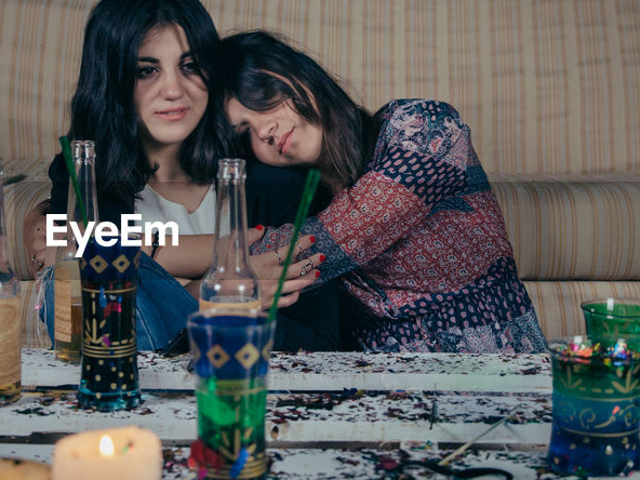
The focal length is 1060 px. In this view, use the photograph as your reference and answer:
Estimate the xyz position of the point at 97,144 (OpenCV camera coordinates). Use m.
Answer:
(-0.40, -0.17, 1.88)

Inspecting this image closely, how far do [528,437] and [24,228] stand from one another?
3.66 feet

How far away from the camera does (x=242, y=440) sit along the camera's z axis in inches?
27.2

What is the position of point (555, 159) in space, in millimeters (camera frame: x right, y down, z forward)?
(512, -177, 2390)

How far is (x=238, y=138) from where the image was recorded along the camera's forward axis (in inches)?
71.6

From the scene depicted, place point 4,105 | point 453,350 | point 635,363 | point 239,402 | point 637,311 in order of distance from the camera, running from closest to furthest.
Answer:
point 239,402, point 635,363, point 637,311, point 453,350, point 4,105

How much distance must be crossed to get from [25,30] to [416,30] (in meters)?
0.87

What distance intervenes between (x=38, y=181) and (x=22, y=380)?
3.21 feet

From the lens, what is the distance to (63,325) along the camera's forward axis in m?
1.14

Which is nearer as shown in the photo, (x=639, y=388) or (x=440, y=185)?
(x=639, y=388)

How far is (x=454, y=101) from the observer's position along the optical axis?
7.76ft

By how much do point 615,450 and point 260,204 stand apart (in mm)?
991

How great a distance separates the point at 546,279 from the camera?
2.02m

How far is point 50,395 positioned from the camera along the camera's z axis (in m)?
1.00

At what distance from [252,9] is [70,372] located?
1.42 meters

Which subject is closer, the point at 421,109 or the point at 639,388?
the point at 639,388

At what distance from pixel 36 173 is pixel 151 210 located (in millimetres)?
407

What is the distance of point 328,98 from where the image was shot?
187cm

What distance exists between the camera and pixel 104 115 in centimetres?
192

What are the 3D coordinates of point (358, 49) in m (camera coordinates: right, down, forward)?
(0.08, -0.42, 2.36)

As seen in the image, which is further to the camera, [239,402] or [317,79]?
[317,79]

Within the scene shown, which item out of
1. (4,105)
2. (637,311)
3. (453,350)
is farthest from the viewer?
(4,105)

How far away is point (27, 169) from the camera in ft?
7.05
